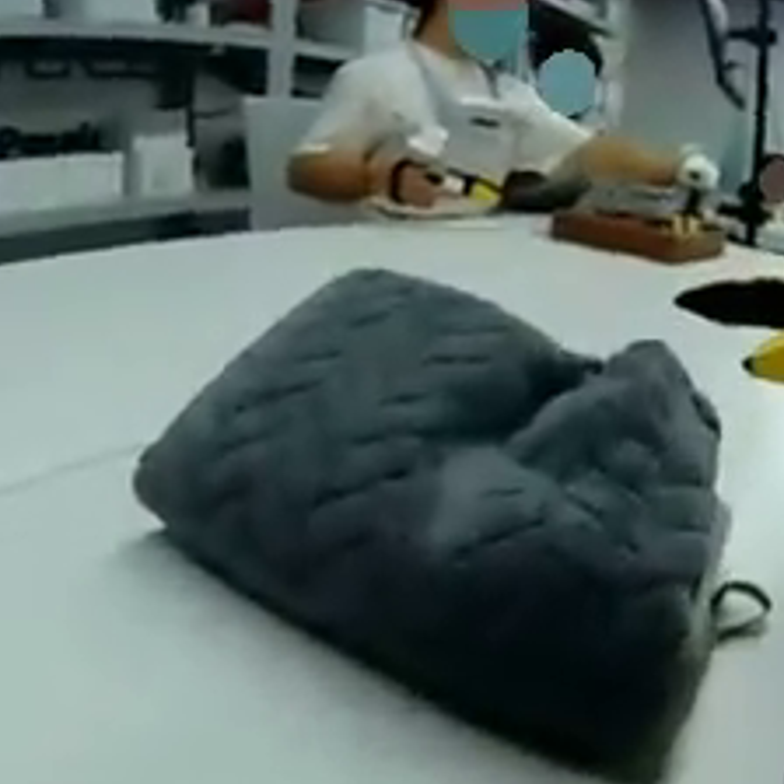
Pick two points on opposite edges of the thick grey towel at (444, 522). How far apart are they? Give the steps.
True span ≈ 12.3 cm
Edges: (376, 668), (533, 332)
Span in pixels = √((533 − 376)² + (668 − 332)²) = 371 px
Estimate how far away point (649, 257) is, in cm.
118.1
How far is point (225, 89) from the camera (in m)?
2.843
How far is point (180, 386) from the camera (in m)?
0.450
